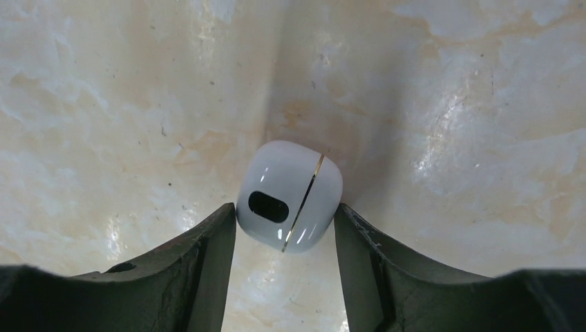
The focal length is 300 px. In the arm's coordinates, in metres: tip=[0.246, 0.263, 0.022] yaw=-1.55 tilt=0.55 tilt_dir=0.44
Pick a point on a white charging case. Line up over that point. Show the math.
White charging case: pixel (289, 196)
Going straight down, the gripper lands at: (285, 209)
Error right in the picture ≈ 0.006 m
Error up in the picture ≈ 0.015 m
Picture right, in the arm's axes = (cos(yaw), sin(yaw)) = (cos(-1.55), sin(-1.55)) = (0.021, -1.000)
Picture up, in the arm's axes = (-sin(yaw), cos(yaw)) = (1.000, 0.021)
Move = error right × picture right + error up × picture up = 0.006 × (0.021, -1.000) + 0.015 × (1.000, 0.021) = (0.015, -0.006) m
Target = tip + move = (0.246, 0.263) + (0.015, -0.006) = (0.261, 0.257) m
Distance to move = √(0.015² + (-0.006)²) = 0.016 m
Lined up to begin with (within 0.02 m)? 0.016 < 0.02, so yes
